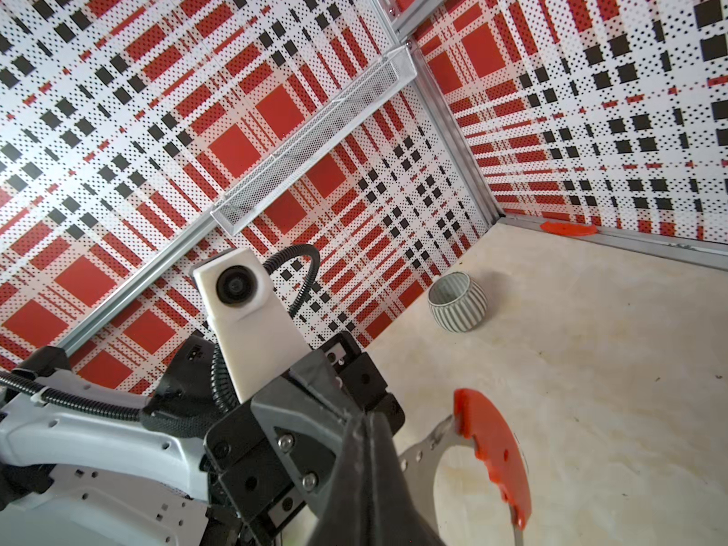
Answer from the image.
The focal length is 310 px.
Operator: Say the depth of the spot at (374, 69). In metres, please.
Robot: Close to 0.616 m.
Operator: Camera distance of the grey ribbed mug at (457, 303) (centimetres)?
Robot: The depth is 52.7 cm.
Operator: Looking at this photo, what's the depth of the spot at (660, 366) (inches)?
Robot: Roughly 13.9 in.
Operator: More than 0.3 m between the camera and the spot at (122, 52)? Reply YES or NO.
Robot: YES
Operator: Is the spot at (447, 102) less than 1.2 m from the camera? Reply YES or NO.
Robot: YES
